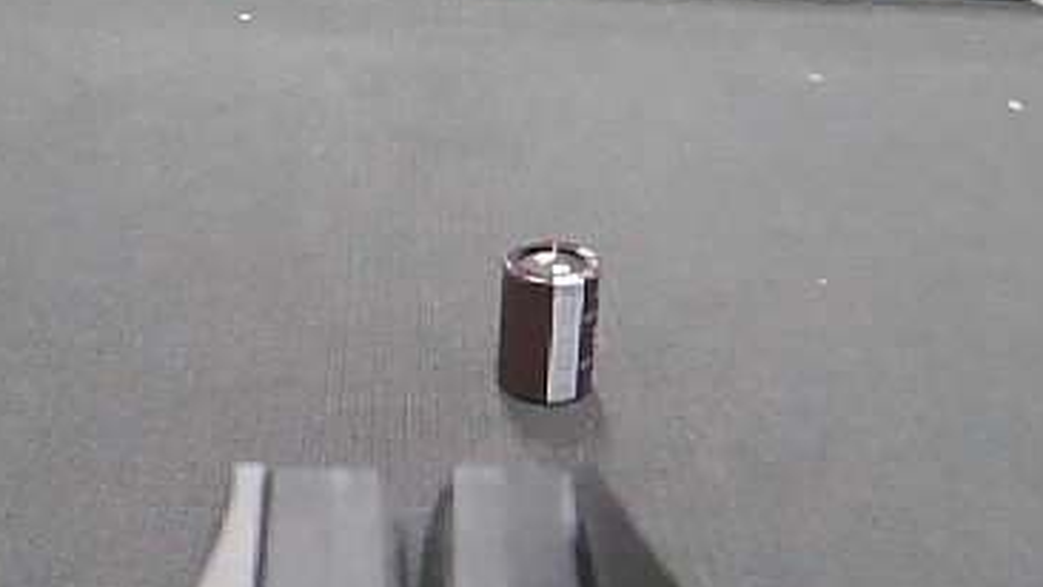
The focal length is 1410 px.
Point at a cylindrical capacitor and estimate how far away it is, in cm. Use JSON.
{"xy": [551, 277], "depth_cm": 41.2}
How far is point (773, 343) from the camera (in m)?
0.475
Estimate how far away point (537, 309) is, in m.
0.416
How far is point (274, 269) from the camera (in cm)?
51.0
